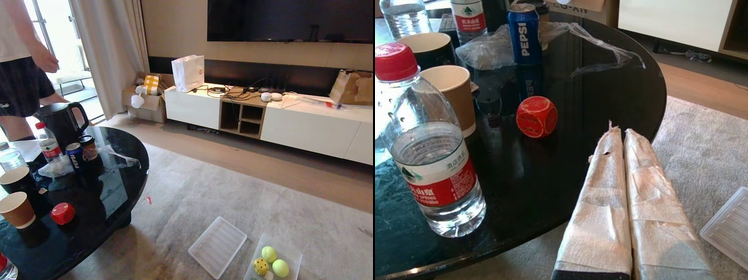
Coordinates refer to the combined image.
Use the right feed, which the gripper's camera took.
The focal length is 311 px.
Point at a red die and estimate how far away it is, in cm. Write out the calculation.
Pixel: (536, 116)
Edge pixels: (515, 117), (558, 117)
Apparent size = 558 - 515 = 43 px
True size ~ 6.5 cm
Distance = focal length * true size / apparent size = 311 * 6.5 / 43 = 47.0 cm
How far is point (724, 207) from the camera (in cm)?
94.7
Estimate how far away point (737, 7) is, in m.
1.435
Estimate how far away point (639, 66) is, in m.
0.682
